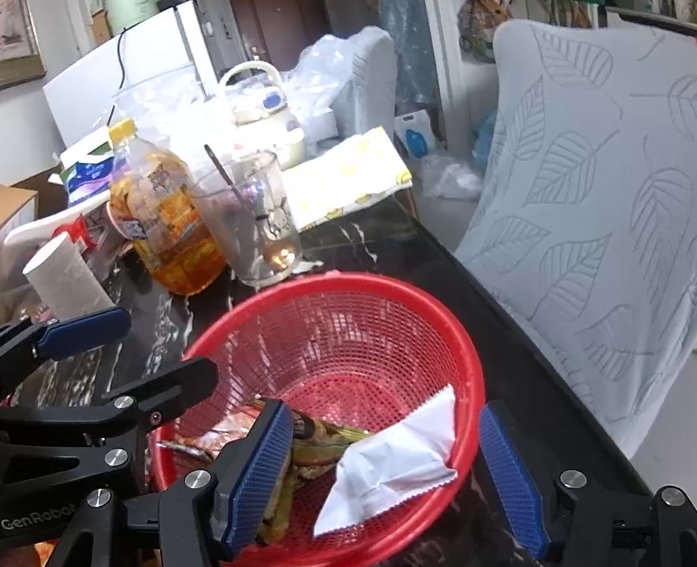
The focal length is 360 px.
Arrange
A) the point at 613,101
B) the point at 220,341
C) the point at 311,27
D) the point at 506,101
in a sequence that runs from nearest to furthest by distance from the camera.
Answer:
the point at 220,341, the point at 613,101, the point at 506,101, the point at 311,27

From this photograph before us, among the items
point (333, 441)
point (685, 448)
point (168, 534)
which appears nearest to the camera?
point (168, 534)

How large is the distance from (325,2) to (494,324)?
3888 mm

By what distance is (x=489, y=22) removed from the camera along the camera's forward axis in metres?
1.374

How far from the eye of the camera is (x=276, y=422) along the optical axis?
0.338 feet

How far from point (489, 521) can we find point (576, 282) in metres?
0.345

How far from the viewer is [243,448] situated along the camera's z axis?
0.088 metres

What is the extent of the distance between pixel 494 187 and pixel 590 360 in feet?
0.968

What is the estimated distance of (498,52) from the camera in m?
0.434

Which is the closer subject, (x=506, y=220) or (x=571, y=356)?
(x=571, y=356)

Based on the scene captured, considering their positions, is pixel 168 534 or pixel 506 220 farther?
pixel 506 220

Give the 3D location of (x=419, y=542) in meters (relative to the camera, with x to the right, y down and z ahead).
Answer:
(0.033, 0.130, 0.147)

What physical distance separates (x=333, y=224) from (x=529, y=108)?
0.325m

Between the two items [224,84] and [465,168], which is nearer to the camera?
[224,84]

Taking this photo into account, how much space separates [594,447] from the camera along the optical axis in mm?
154

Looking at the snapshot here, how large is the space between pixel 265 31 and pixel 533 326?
376.8 cm

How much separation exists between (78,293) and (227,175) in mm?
210

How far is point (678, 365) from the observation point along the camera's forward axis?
0.903 feet

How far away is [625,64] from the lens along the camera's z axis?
0.286m

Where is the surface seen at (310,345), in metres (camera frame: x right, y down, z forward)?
(-0.027, 0.044, 0.255)

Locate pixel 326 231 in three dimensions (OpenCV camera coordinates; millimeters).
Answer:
(-25, -56, 393)

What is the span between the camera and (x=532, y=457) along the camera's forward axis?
77 millimetres

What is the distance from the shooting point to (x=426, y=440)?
0.128 metres
